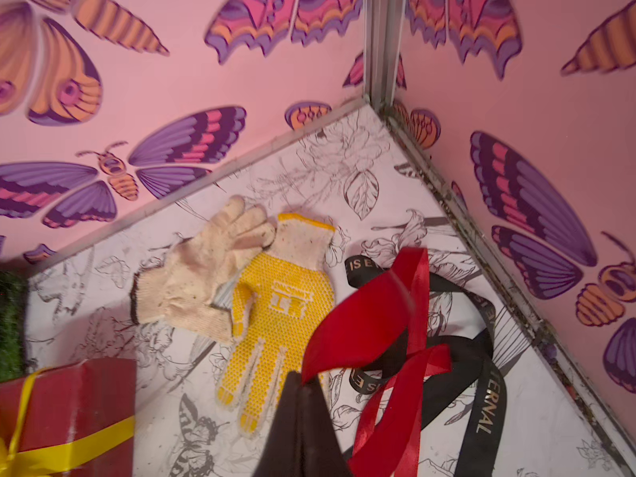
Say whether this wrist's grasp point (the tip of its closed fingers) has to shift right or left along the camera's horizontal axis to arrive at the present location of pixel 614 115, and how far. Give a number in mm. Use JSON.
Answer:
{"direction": "right", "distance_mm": 185}

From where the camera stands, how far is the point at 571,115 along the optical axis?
0.20 metres

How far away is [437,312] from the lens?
0.964ft

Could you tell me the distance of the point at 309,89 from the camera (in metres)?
0.38

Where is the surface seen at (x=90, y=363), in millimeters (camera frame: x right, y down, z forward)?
(-235, 120, 262)

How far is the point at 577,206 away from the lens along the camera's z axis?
221mm

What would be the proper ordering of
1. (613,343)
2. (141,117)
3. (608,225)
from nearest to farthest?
(608,225)
(613,343)
(141,117)

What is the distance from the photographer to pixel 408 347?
27.7cm

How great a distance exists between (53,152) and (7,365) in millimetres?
280

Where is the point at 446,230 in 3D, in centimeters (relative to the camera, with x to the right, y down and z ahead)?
(14.6, -0.9, 31.9)

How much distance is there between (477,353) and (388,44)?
34.8cm

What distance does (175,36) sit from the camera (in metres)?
0.26

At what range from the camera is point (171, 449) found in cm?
28.9

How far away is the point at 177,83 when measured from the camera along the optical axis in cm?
30.1

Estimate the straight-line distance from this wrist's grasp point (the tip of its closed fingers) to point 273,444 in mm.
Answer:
32

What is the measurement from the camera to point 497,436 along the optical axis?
249mm

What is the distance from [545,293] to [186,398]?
408 millimetres

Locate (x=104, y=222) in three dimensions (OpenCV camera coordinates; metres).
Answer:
(-0.354, -0.025, 0.418)

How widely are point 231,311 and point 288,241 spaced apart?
0.11 metres

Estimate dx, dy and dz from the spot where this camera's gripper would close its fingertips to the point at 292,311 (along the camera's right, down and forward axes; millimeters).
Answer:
(-25, 29, 214)

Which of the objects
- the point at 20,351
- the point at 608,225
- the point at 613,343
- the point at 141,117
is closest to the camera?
the point at 608,225

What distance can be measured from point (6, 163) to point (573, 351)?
25.96 inches

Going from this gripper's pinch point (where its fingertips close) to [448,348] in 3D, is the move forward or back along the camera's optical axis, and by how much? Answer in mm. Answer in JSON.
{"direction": "forward", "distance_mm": 176}

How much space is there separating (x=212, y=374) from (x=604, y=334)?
1.255ft

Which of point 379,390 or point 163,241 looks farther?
point 163,241

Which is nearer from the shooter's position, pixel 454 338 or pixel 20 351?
pixel 454 338

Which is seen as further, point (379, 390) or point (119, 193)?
point (119, 193)
